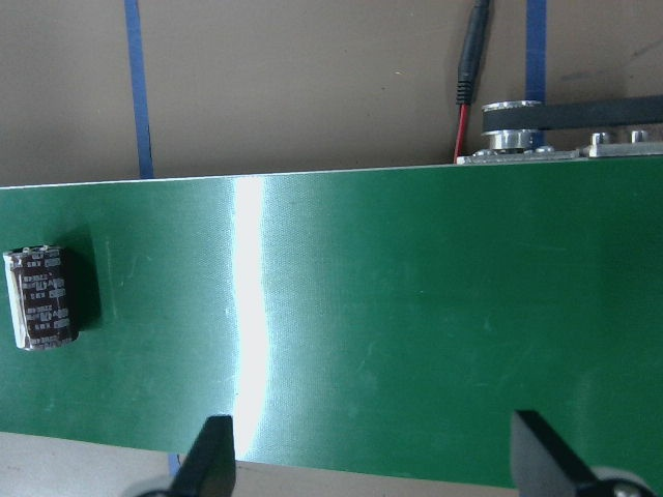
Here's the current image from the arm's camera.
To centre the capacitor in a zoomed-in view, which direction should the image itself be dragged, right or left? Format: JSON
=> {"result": "right"}
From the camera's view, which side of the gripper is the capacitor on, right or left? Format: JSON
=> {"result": "left"}
